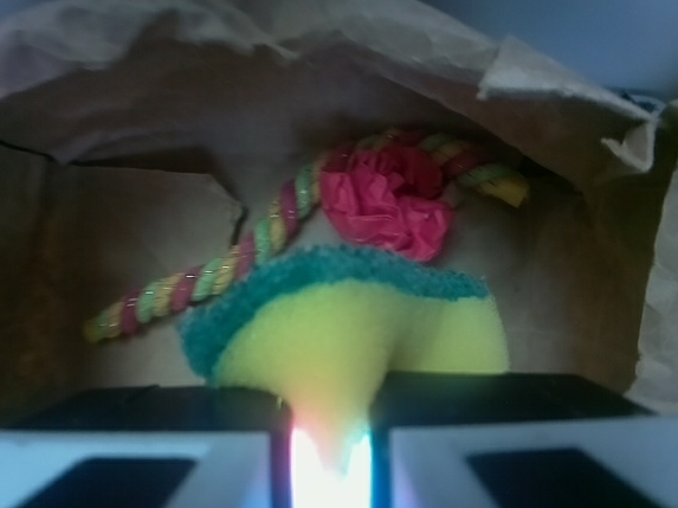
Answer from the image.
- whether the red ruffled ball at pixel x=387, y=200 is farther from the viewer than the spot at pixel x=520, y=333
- No.
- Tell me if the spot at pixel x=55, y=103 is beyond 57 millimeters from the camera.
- Yes.
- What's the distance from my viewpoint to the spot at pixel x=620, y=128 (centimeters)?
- Roughly 8 centimeters from the viewpoint.
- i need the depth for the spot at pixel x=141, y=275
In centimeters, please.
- 20 centimeters.
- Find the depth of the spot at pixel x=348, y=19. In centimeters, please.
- The camera is 10 centimeters from the spot at pixel x=348, y=19.
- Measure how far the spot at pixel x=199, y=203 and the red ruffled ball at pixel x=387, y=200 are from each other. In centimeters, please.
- About 10 centimeters.
